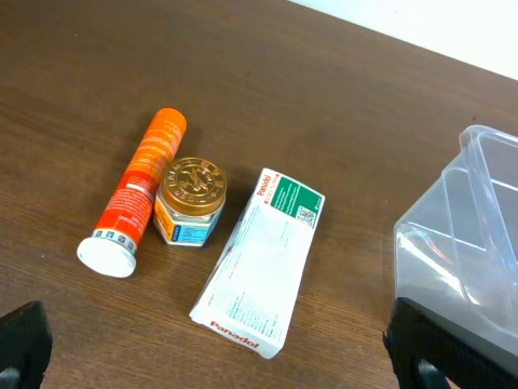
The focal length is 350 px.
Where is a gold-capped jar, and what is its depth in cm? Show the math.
Position in the image: (191, 195)
Endpoints: (175, 243), (203, 159)
Size in the image = sqrt((203 - 175)**2 + (243 - 159)**2) = 89 px
Physical size ~ 5.7 cm
Depth = focal length * physical size / size in the image = 350 * 5.7 / 89 = 22.4 cm
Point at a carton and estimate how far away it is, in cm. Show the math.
Position in the image: (246, 302)
Endpoints: (228, 242), (300, 279)
Size in the image = sqrt((300 - 228)**2 + (279 - 242)**2) = 81 px
Physical size ~ 4.9 cm
Depth = focal length * physical size / size in the image = 350 * 4.9 / 81 = 21.2 cm
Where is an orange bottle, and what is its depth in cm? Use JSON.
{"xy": [107, 249], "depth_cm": 19.7}
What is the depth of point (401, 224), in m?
0.284
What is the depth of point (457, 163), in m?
0.229
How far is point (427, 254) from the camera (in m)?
0.242
